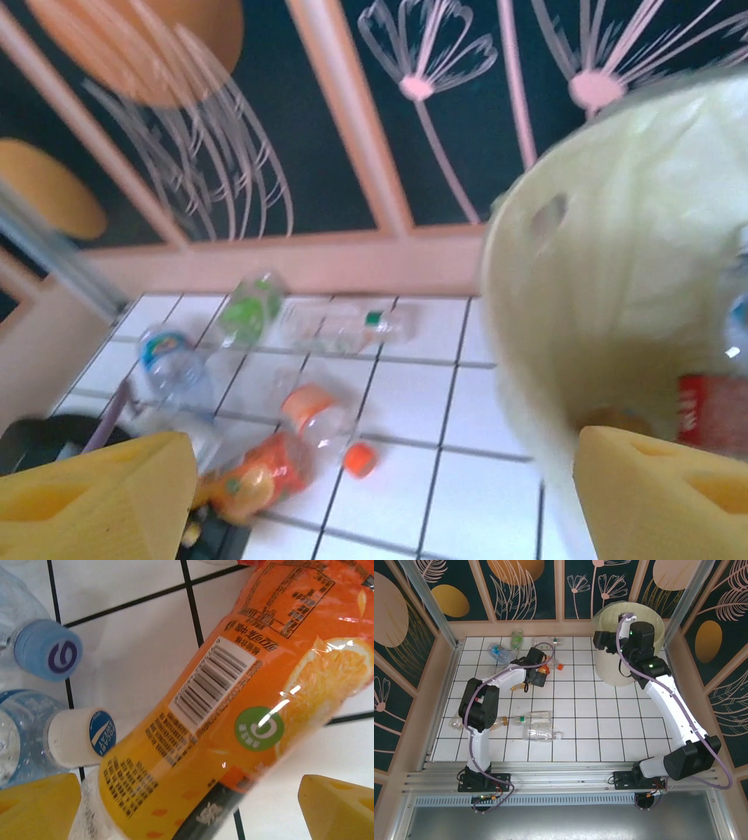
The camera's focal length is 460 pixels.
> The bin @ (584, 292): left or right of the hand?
right
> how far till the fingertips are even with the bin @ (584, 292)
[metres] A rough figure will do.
0.21
